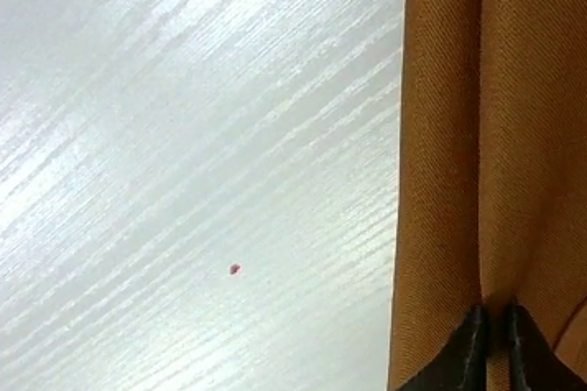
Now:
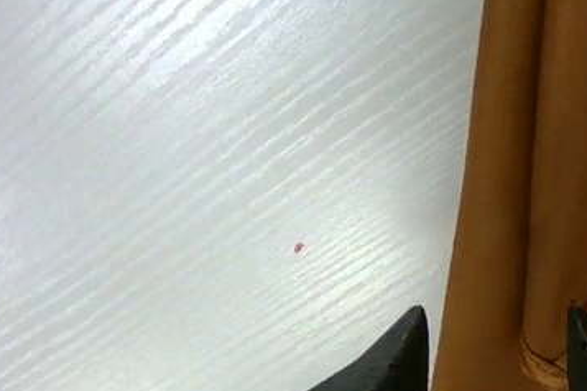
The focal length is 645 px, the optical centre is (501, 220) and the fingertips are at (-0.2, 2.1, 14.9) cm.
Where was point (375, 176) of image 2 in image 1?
[311, 191]
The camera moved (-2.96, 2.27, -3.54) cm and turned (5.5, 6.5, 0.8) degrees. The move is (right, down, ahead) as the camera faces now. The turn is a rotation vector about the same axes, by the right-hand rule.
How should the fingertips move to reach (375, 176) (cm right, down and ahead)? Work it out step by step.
Match in image 1: (311, 191)
Lens distortion: small
With the camera's turn undone = (311, 191) rotated by (-5.5, -6.5, -0.8) degrees = (228, 256)
Disparity in x = 228 − 375 = -147 px
Pixels from centre = 228 − 501 = -273 px
Depth = (focal length × move right − pixels from centre × move ahead) / disparity = (645 × (-2.96) − (-273) × (-3.54)) / (-147) = (-1909.2 − 966.42) / (-147) = -2875.62 / (-147) = 19.6 cm
Right of the camera = (x − centre x) × depth / focal length = (375 − 501) × 19.6 / 645 = -3.8 cm
Down from the camera = (y − centre y) × depth / focal length = (176 − 220) × 19.6 / 645 = -1.3 cm
Offset = (right, down, depth) − fingertips = (-3.8, -1.3, 19.6) − (-0.2, 2.1, 14.9) = (-3.6, -3.4, 4.7) cm
Between the fingers? no
